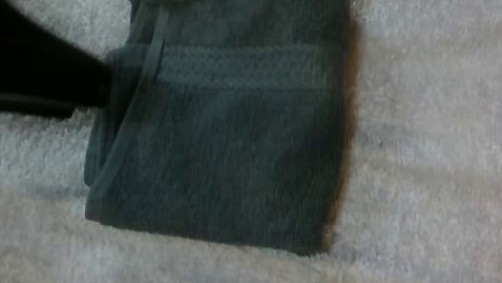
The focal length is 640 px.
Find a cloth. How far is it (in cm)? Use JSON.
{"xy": [215, 144], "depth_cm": 36.2}
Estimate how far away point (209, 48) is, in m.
0.376
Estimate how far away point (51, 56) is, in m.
0.340
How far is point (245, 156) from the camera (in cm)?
35.7
